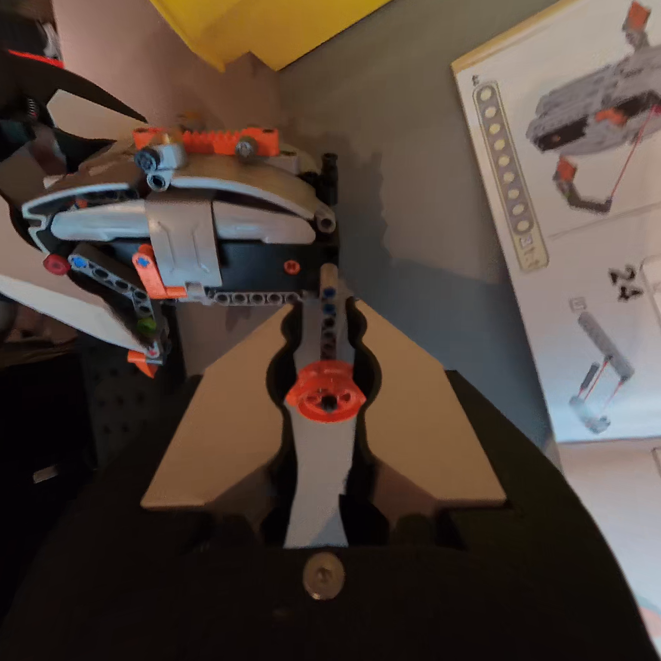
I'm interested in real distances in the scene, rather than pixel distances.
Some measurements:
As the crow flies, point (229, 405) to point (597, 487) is 6.0in.
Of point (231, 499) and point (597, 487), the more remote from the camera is point (597, 487).
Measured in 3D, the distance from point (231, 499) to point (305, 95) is 8.5in.
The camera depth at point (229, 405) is 3.3in.
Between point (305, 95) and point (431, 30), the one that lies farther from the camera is point (305, 95).
